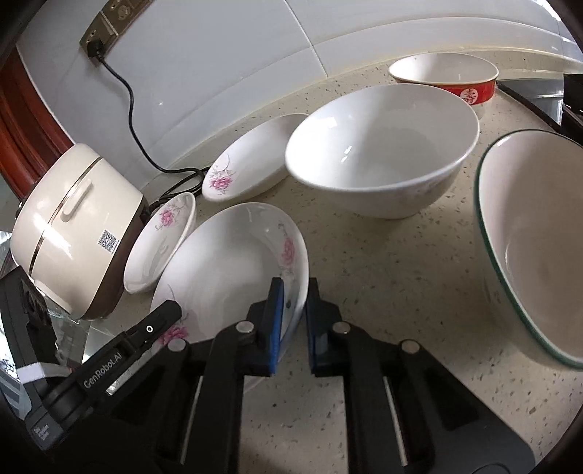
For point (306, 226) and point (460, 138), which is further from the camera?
point (306, 226)

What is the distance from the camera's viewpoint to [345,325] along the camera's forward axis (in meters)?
0.079

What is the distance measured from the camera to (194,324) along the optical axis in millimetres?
154

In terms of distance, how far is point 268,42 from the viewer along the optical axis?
20.5 cm

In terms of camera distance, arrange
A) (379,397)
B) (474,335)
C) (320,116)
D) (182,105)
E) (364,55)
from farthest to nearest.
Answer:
(182,105)
(364,55)
(320,116)
(474,335)
(379,397)

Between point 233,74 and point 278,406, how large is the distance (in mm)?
348

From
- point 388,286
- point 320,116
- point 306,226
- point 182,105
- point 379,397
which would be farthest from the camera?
point 182,105

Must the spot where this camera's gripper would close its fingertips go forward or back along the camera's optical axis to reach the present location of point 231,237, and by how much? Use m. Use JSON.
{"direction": "forward", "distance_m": 0.052}

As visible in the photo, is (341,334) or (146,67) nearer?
(341,334)

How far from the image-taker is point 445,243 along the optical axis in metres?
0.107

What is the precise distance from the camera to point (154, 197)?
0.408 meters

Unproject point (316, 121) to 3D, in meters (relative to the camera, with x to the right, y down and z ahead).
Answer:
(0.014, -0.072, 0.136)

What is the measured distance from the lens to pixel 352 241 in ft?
0.455

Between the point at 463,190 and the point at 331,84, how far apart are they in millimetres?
212

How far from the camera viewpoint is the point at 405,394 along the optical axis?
1.98 inches

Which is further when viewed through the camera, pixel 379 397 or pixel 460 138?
pixel 460 138

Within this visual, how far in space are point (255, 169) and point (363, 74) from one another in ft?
0.602

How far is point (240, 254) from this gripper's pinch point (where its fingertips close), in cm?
6.5

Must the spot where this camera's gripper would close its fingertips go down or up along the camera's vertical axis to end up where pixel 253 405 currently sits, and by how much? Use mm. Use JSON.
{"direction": "down", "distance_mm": 65}

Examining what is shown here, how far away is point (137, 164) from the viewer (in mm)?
368

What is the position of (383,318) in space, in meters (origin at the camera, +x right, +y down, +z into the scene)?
(0.045, 0.044, 0.103)

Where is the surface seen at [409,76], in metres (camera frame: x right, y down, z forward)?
(0.105, -0.141, 0.149)

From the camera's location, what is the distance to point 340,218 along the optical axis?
0.154 metres

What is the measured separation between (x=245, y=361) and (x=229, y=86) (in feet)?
1.049

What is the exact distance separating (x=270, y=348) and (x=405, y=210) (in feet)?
0.271

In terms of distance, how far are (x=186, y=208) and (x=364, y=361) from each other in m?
0.268

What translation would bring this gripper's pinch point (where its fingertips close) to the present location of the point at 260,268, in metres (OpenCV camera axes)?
(-0.026, -0.010, 0.027)
